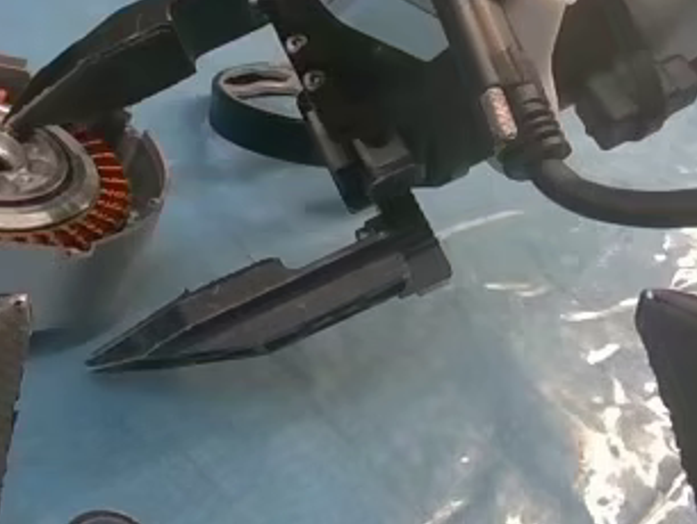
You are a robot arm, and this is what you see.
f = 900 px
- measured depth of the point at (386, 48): 20 cm
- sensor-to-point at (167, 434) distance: 20 cm
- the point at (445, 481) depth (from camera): 23 cm
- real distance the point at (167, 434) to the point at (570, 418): 12 cm
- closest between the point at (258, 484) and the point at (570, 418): The point at (258, 484)
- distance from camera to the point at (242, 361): 23 cm
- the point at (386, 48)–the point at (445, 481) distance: 11 cm
